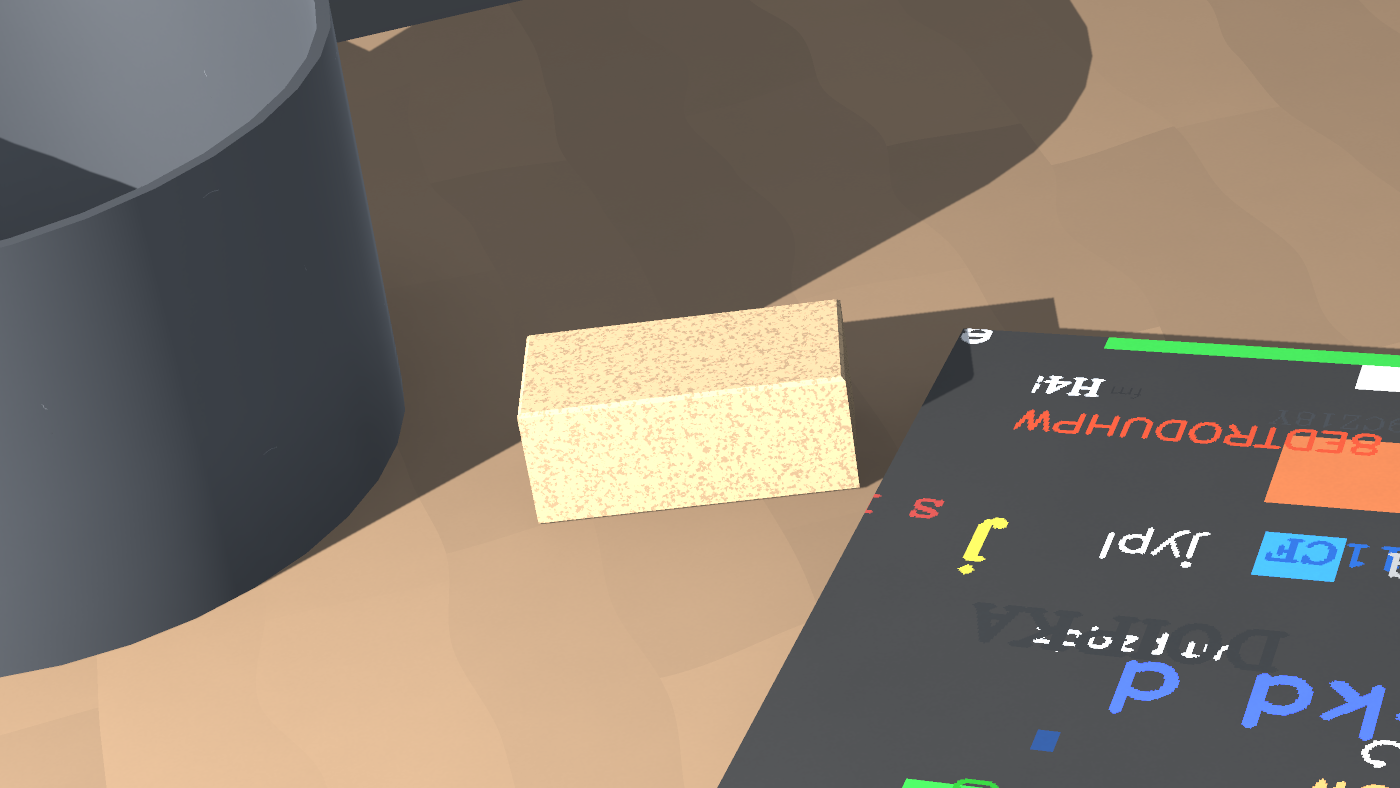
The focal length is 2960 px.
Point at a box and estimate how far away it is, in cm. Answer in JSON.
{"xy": [688, 412], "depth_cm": 60.6}
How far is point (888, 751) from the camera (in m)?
0.522
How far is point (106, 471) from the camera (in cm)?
58.5
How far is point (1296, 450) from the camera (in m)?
0.584
